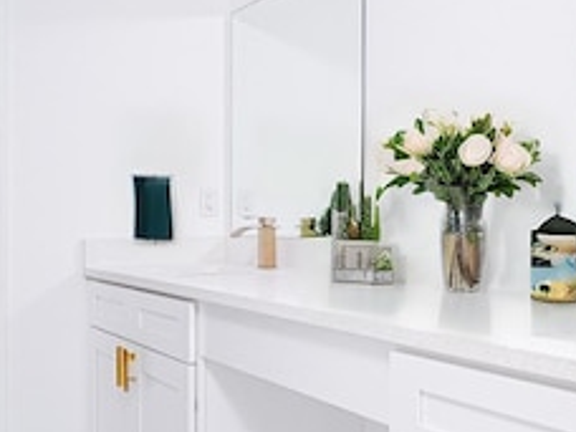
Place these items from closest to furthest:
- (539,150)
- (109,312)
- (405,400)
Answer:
(405,400) → (539,150) → (109,312)

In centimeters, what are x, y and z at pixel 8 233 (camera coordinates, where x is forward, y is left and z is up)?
(263, 89, -6)

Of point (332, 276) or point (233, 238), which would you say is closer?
point (332, 276)

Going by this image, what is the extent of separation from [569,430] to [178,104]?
2323 mm

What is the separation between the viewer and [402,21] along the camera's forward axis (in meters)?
2.01

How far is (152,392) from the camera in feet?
6.87

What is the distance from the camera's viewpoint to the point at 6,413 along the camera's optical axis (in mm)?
2607

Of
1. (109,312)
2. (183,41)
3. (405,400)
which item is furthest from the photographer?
(183,41)

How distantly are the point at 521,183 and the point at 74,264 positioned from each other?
67.4 inches

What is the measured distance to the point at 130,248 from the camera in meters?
2.76

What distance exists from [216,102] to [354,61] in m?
0.89

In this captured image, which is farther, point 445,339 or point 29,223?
point 29,223

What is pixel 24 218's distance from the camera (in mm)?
2649

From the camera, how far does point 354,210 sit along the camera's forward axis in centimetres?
218

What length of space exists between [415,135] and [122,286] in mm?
1187

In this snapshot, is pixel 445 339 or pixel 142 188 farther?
pixel 142 188

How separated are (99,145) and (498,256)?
1642 millimetres

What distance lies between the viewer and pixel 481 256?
5.20 feet

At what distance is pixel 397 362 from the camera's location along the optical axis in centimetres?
113

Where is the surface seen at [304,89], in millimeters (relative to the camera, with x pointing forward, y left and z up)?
(2483, -76, 431)

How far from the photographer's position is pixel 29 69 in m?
2.66

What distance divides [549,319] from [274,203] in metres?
1.59

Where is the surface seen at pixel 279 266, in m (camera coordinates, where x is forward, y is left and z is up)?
(2.57, 0.01, -0.18)
